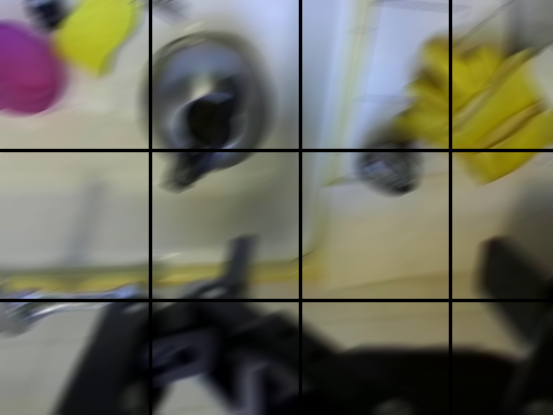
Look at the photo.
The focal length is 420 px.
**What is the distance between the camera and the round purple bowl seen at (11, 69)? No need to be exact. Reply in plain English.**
That's 606 millimeters.

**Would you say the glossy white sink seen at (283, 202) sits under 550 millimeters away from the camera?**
no

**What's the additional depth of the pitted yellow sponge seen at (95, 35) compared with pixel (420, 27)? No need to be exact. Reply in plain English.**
Around 94 millimeters, I think.

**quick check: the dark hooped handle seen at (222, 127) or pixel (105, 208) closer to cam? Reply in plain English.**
The dark hooped handle seen at (222, 127) sits closer.

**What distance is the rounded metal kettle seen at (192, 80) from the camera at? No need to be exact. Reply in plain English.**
I'd say 562 millimeters.

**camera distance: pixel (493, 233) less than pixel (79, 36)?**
no

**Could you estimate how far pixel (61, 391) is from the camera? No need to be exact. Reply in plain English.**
Roughly 485 millimeters.

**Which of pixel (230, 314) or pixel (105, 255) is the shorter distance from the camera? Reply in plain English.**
Pixel (230, 314).

